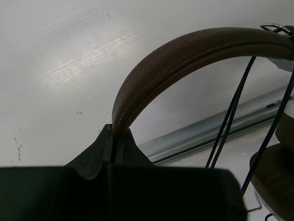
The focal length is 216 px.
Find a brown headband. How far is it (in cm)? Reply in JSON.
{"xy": [187, 50], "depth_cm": 10.7}
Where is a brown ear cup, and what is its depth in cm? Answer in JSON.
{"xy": [280, 184], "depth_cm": 15.5}
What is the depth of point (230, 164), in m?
0.314
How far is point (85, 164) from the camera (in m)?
0.082
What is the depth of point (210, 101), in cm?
30.1
